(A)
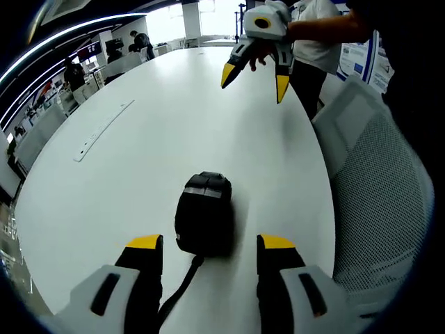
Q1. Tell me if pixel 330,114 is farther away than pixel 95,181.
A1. yes

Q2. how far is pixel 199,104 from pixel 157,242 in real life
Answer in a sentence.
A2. That's roughly 35.2 centimetres.

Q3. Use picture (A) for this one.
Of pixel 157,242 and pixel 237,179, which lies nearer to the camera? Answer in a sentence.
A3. Pixel 157,242 is in front.

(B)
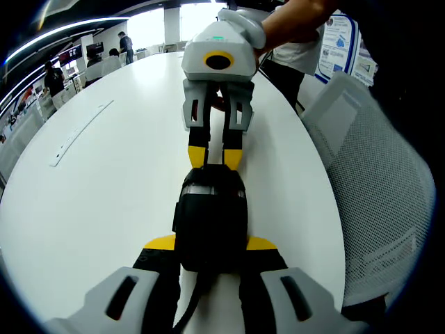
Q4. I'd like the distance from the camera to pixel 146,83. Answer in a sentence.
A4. The depth is 44.8 centimetres.

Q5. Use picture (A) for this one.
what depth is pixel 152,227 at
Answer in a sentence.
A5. The depth is 18.0 centimetres.

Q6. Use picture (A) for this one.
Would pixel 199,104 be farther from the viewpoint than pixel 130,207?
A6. yes

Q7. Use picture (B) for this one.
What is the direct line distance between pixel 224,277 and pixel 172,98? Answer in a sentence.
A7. It comes to 39.5 centimetres.

